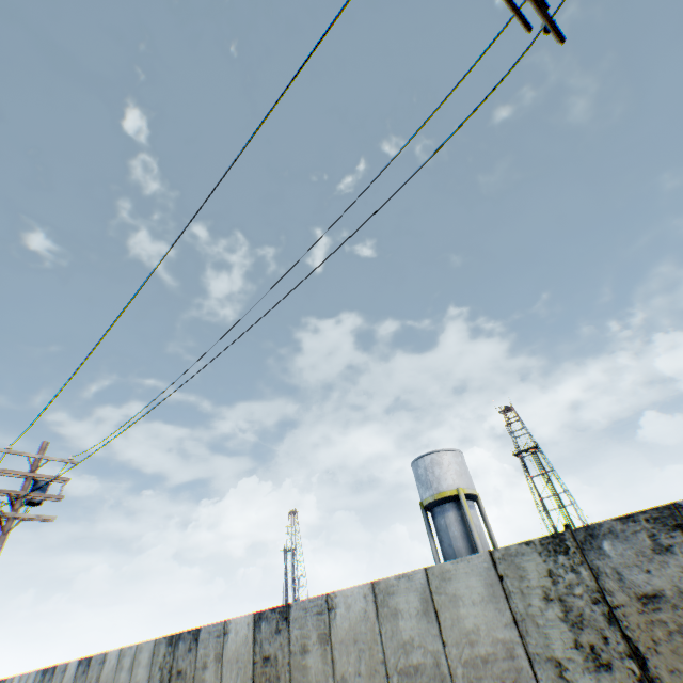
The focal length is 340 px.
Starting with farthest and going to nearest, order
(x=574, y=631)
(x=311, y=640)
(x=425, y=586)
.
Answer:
(x=311, y=640) > (x=425, y=586) > (x=574, y=631)

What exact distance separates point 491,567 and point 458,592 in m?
0.71

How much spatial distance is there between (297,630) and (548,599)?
16.9 ft

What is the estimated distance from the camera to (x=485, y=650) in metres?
4.93

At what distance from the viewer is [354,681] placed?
235 inches

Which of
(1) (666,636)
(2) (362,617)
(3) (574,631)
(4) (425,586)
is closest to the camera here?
(1) (666,636)

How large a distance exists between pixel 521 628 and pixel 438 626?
1311 mm

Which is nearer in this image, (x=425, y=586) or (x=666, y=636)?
(x=666, y=636)

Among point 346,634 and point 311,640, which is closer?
point 346,634

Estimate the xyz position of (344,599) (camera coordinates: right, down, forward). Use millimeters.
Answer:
(53, 5082, 6734)

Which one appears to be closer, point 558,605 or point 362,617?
point 558,605

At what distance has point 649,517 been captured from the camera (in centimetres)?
436

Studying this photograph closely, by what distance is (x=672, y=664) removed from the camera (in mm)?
3770

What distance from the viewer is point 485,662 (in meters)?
4.87

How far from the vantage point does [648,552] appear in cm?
424

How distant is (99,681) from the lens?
1152cm

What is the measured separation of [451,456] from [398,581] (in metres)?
21.0

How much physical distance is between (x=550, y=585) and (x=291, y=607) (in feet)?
17.8

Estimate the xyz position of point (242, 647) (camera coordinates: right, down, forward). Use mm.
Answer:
(-2301, 7128, 7961)

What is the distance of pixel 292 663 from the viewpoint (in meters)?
6.91

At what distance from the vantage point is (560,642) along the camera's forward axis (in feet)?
14.5

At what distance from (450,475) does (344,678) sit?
20.2 m

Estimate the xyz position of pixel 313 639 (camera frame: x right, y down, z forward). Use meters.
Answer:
(-0.57, 5.96, 6.82)
